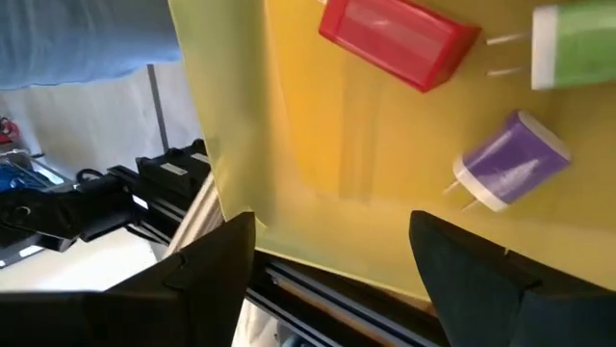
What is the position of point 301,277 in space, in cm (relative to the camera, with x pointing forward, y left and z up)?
(25.1, 0.4, -8.4)

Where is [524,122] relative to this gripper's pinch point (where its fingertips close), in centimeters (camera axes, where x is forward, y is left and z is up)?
(1.5, -7.6, 3.8)

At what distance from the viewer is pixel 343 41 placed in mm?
136

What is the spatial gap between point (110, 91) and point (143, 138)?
0.437 m

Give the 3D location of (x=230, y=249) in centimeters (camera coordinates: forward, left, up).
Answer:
(8.1, 2.0, -2.0)

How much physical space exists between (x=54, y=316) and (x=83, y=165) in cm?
371.7

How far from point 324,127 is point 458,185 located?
0.091 meters

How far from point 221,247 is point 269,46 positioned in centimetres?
17.9

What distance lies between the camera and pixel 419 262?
98 mm

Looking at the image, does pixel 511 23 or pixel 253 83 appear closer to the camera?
pixel 511 23

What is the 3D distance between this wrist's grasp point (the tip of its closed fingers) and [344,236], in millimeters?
122

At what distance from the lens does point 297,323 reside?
26.8 cm

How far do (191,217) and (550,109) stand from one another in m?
0.229

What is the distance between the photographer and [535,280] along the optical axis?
6.0cm

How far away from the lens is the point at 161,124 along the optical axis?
1953 millimetres

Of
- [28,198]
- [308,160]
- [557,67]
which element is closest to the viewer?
[557,67]

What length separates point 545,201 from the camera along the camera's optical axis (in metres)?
0.150

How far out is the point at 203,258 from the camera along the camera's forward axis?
7.1 centimetres

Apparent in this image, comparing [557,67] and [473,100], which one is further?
[473,100]

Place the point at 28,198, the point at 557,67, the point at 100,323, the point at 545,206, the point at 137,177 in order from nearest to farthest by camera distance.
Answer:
the point at 100,323, the point at 557,67, the point at 545,206, the point at 28,198, the point at 137,177

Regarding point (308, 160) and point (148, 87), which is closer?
point (308, 160)

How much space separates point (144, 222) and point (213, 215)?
231mm

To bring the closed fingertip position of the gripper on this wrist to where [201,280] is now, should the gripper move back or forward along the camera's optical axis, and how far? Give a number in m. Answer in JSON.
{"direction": "back", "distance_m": 0.044}

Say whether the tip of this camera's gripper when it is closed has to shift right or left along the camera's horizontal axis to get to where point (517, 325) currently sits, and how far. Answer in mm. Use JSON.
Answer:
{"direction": "right", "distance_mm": 30}

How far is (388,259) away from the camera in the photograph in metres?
0.205

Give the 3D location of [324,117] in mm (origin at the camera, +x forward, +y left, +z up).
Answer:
(211, -12, 37)

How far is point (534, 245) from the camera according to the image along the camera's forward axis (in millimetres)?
158
